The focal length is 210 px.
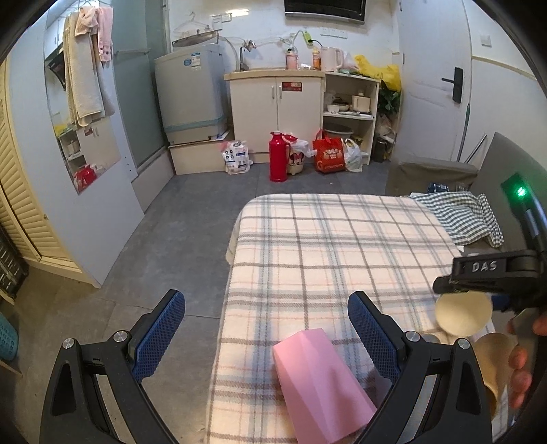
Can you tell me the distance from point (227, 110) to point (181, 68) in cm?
56.9

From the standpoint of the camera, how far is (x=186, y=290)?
842 mm

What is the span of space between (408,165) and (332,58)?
1.200 metres

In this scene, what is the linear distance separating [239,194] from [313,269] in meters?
1.183

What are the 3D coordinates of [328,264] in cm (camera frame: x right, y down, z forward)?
(8.4, 4.0, 27.1)

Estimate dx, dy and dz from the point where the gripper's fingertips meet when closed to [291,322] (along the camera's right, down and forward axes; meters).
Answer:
(0.028, 0.062, 0.083)

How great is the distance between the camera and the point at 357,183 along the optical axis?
4.731 feet

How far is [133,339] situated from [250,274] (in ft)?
0.671

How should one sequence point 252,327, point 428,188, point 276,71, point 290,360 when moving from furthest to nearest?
1. point 276,71
2. point 428,188
3. point 252,327
4. point 290,360

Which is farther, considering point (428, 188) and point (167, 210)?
point (167, 210)

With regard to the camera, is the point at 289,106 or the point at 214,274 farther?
the point at 289,106

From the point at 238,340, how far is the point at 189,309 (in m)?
0.665

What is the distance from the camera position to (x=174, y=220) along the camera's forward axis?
3.992ft

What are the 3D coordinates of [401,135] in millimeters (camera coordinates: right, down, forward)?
(1260, -920, 1499)

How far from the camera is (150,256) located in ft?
3.260

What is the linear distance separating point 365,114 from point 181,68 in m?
1.516

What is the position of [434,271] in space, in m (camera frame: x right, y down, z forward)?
(0.258, 0.057, 0.241)

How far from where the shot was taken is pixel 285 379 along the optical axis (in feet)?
0.438

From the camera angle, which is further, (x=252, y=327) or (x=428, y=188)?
(x=428, y=188)

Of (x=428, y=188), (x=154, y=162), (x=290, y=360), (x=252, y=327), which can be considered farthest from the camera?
(x=154, y=162)

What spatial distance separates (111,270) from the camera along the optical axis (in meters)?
0.918

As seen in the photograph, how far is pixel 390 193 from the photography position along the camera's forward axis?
2.703 ft

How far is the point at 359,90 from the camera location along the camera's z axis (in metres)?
1.391

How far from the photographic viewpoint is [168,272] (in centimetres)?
91.5

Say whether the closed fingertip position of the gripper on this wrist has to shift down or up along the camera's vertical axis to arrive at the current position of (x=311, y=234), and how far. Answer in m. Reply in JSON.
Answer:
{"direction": "up", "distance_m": 0.033}

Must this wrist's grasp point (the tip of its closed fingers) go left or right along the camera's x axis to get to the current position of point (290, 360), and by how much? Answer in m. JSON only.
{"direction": "right", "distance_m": 0.020}

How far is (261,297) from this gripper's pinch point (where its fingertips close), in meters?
0.115
